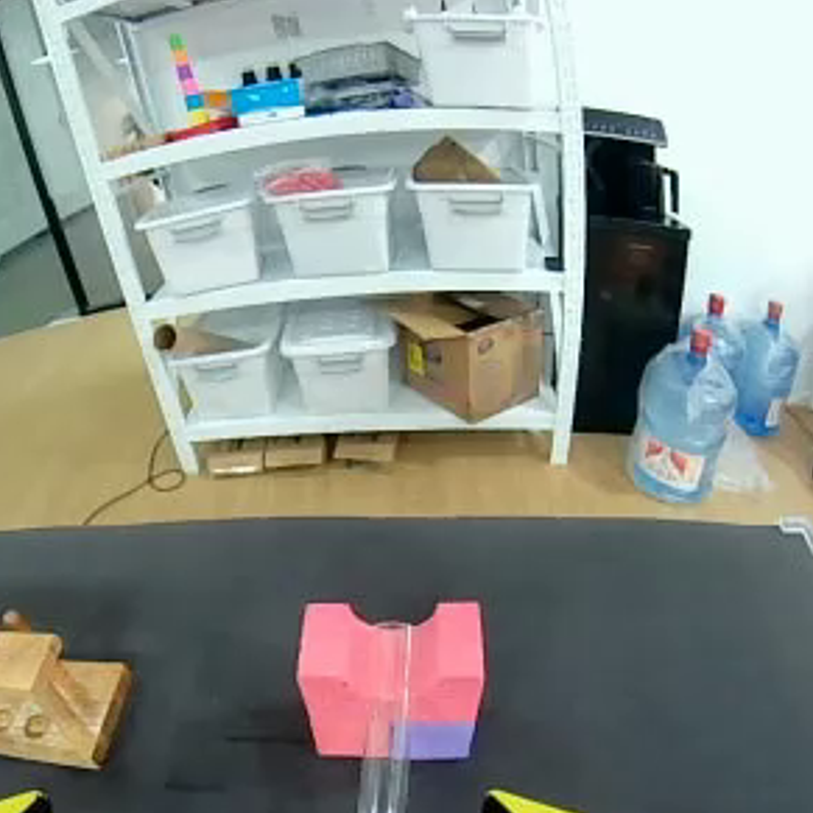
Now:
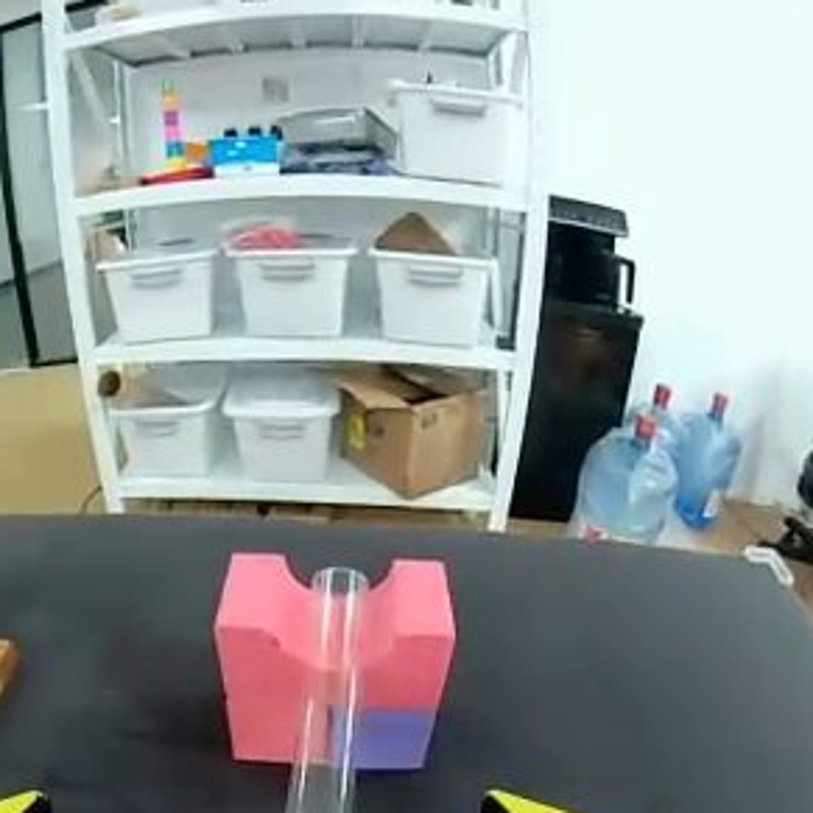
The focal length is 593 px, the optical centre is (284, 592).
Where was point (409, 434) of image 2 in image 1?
[467, 361]
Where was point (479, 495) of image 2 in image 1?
[541, 414]
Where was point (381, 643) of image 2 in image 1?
[427, 675]
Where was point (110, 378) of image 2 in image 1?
[165, 332]
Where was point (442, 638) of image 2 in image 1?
[474, 677]
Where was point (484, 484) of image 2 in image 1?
[546, 402]
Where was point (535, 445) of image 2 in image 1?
[594, 358]
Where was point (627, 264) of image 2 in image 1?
[669, 173]
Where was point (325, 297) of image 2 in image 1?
[369, 233]
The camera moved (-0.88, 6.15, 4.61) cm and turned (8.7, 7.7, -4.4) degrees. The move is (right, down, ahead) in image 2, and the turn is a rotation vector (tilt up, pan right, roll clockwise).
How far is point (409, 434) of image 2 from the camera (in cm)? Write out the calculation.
In image 1: (467, 361)
Lens distortion: too large to triangulate
Depth ≈ 143.1 cm
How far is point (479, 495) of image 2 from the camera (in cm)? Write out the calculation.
In image 1: (541, 414)
Lens distortion: too large to triangulate
Depth ≈ 159.8 cm
